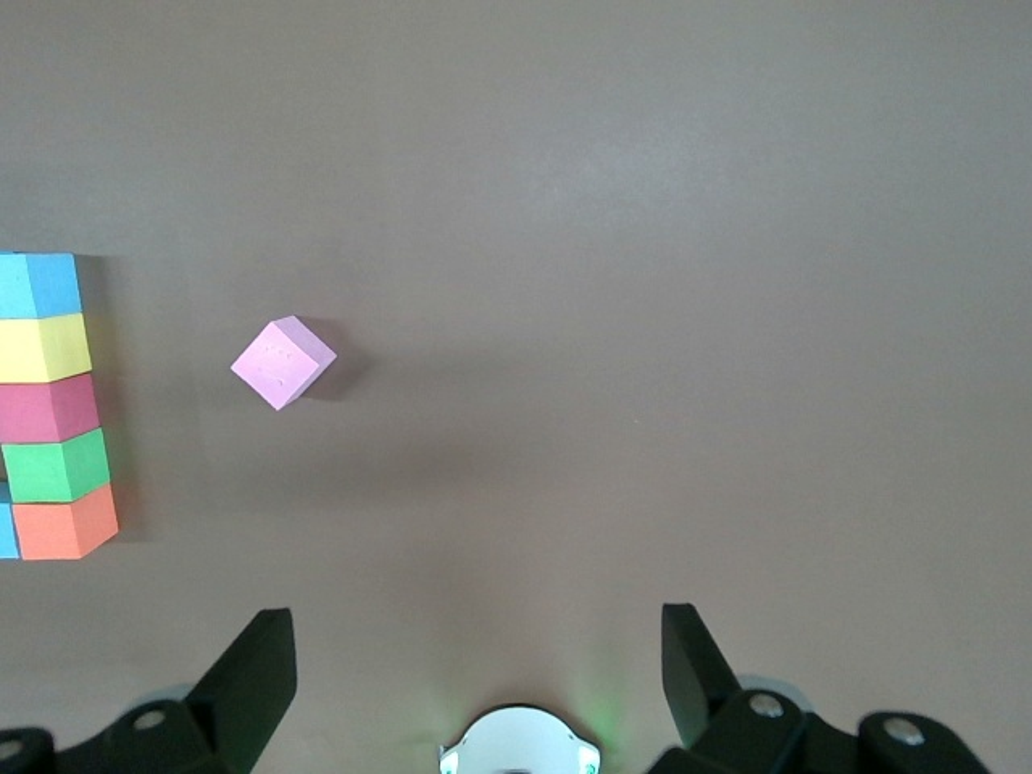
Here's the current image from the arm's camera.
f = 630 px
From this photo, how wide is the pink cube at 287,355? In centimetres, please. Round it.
About 8 cm across.
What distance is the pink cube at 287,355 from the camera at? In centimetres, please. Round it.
Maybe 58 cm.
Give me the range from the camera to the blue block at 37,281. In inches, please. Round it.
Around 23 in.
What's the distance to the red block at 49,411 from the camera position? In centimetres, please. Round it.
It's 59 cm away.
